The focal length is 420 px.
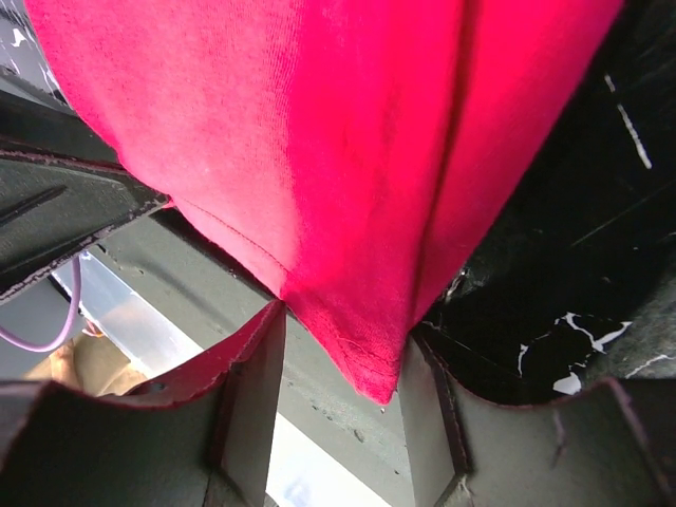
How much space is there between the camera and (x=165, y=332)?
34.3cm

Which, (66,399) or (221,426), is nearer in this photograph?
(66,399)

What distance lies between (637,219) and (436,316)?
5.5cm

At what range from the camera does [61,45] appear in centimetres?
11.6

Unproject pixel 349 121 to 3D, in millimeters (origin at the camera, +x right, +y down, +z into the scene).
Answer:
(1, -26, 79)

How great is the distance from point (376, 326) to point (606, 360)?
5.4cm

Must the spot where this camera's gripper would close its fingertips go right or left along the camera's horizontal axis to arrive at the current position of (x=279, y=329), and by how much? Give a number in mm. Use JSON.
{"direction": "left", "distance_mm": 19}

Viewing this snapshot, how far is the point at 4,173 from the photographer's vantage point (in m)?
0.137

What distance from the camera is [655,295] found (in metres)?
0.069

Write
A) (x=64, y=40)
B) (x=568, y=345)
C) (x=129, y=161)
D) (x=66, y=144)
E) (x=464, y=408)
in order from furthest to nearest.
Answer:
(x=66, y=144) → (x=129, y=161) → (x=64, y=40) → (x=568, y=345) → (x=464, y=408)

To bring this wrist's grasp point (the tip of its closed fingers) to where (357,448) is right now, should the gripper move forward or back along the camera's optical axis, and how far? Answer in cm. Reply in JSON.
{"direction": "forward", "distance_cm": 5.4}

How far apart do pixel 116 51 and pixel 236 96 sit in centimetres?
4.2

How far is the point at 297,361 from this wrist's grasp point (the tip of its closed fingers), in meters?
0.052

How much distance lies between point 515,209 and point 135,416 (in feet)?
0.224

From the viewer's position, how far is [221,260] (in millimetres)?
182

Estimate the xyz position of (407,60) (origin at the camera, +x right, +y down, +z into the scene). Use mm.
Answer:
(10, -31, 64)

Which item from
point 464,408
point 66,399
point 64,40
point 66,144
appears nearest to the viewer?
point 66,399

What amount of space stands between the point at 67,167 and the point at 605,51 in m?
0.160

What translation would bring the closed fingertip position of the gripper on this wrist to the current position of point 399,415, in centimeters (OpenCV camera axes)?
(2.4, 4.0, 0.7)

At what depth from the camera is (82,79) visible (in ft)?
0.404

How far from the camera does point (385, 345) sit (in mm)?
118

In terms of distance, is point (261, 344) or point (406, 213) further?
point (261, 344)

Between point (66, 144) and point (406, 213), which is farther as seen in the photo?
point (66, 144)

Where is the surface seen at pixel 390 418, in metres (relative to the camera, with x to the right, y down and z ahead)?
(0.019, 0.063, 0.163)

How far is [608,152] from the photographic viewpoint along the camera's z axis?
0.061m

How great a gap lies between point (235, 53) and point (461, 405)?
82mm

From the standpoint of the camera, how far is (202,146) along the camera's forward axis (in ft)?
0.378
